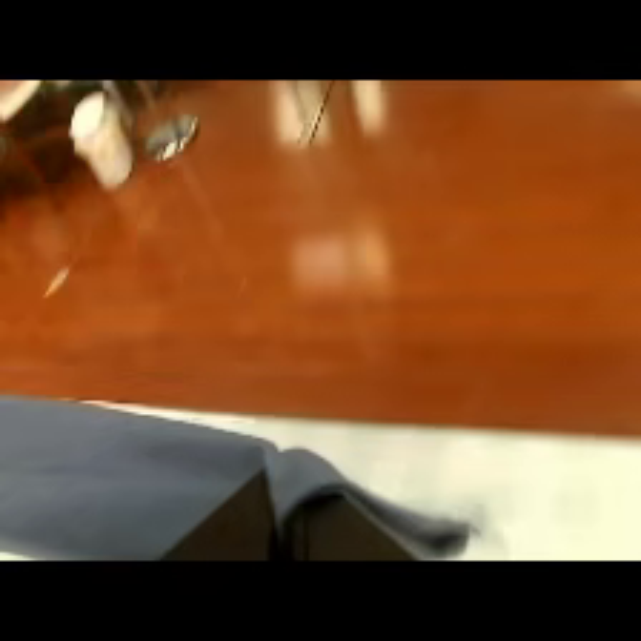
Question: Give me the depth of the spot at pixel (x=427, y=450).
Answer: 0.713 m.

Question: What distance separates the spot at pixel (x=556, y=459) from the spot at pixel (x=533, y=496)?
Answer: 0.046 m.

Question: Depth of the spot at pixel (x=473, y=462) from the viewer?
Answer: 0.689 m.

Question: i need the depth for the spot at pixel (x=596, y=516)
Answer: 0.624 m.

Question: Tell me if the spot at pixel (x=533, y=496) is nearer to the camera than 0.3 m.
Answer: No.

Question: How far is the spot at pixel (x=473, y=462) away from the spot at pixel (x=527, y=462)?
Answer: 0.053 m.

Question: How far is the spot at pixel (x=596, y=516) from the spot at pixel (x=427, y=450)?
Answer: 0.172 m.

